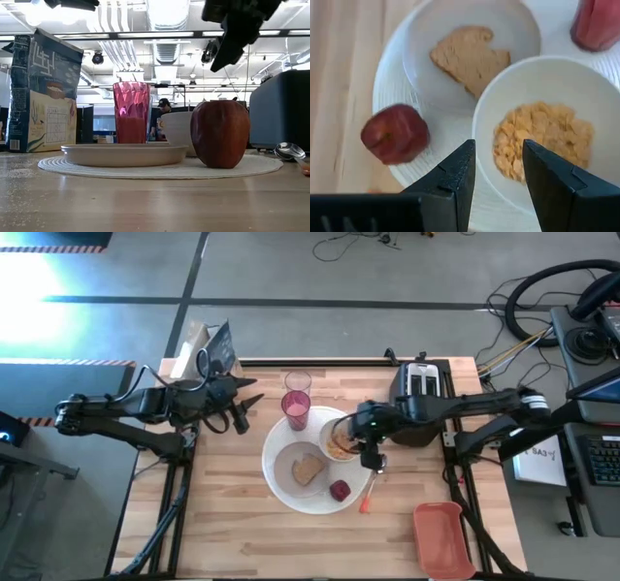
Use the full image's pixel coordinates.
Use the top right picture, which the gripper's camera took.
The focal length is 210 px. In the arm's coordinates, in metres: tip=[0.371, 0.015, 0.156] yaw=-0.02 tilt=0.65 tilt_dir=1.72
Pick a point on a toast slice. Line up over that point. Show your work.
Toast slice: pixel (469, 55)
Going straight down, the gripper lands at: (509, 165)
Error right in the picture ~ -0.048 m
Error up in the picture ~ 0.143 m
Picture right, in the arm's axes = (cos(yaw), sin(yaw)) = (cos(-0.02), sin(-0.02)) = (1.000, -0.020)
Picture up, in the arm's axes = (-sin(yaw), cos(yaw)) = (0.020, 1.000)
Move = error right * picture right + error up * picture up = -0.048 * (1.000, -0.020) + 0.143 * (0.020, 1.000) = (-0.045, 0.144) m
Goal = tip + move = (0.371, 0.015) + (-0.045, 0.144) = (0.326, 0.159) m
Length of the move = sqrt((-0.045)**2 + 0.144**2) = 0.151 m
Already lined up (within 0.02 m)? 0.151 >= 0.02, so no
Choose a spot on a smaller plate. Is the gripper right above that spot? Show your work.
Smaller plate: pixel (424, 39)
Going straight down, the gripper lands at: (509, 165)
Error right in the picture ~ -0.115 m
Error up in the picture ~ 0.177 m
Picture right, in the arm's axes = (cos(yaw), sin(yaw)) = (cos(-0.02), sin(-0.02)) = (1.000, -0.020)
Picture up, in the arm's axes = (-sin(yaw), cos(yaw)) = (0.020, 1.000)
Move = error right * picture right + error up * picture up = -0.115 * (1.000, -0.020) + 0.177 * (0.020, 1.000) = (-0.111, 0.179) m
Goal = tip + move = (0.371, 0.015) + (-0.111, 0.179) = (0.260, 0.194) m
Length of the move = sqrt((-0.111)**2 + 0.179**2) = 0.211 m
Lined up (within 0.02 m)? 0.211 >= 0.02, so no
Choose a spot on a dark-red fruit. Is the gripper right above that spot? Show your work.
Dark-red fruit: pixel (394, 134)
Going straight down, the gripper lands at: (509, 165)
Error right in the picture ~ -0.107 m
Error up in the picture ~ 0.027 m
Picture right, in the arm's axes = (cos(yaw), sin(yaw)) = (cos(-0.02), sin(-0.02)) = (1.000, -0.020)
Picture up, in the arm's axes = (-sin(yaw), cos(yaw)) = (0.020, 1.000)
Move = error right * picture right + error up * picture up = -0.107 * (1.000, -0.020) + 0.027 * (0.020, 1.000) = (-0.106, 0.029) m
Goal = tip + move = (0.371, 0.015) + (-0.106, 0.029) = (0.265, 0.044) m
Length of the move = sqrt((-0.106)**2 + 0.029**2) = 0.110 m
Lined up (within 0.02 m)? 0.110 >= 0.02, so no
